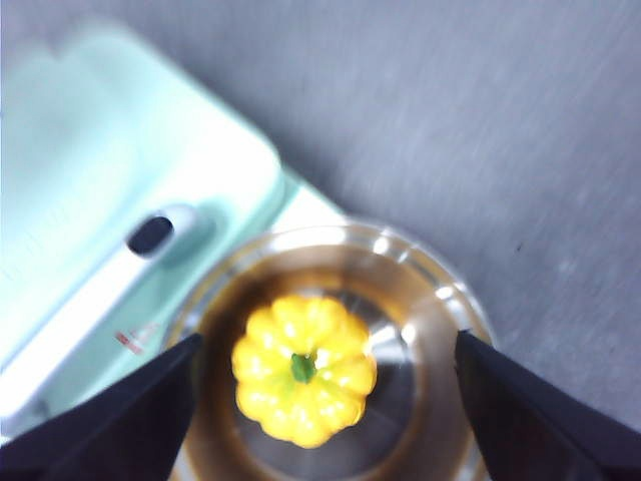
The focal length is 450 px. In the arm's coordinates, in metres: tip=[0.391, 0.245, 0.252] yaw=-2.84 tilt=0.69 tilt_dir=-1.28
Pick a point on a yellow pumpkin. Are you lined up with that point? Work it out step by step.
Yellow pumpkin: pixel (302, 370)
Where the gripper would land if lowered vertically: (325, 366)
Offset right in the picture ~ -0.012 m
Offset up in the picture ~ -0.002 m
Picture right, in the arm's axes = (cos(yaw), sin(yaw)) = (cos(-2.84), sin(-2.84)) = (-0.955, -0.297)
Picture up, in the arm's axes = (-sin(yaw), cos(yaw)) = (0.297, -0.955)
Move = offset right * picture right + offset up * picture up = -0.012 * (-0.955, -0.297) + (-0.002) * (0.297, -0.955) = (0.011, 0.005) m
Goal = tip + move = (0.391, 0.245) + (0.011, 0.005) = (0.402, 0.250) m
Length of the move = sqrt(0.011**2 + 0.005**2) = 0.012 m
Lined up (within 0.02 m)? 0.012 < 0.02, so yes
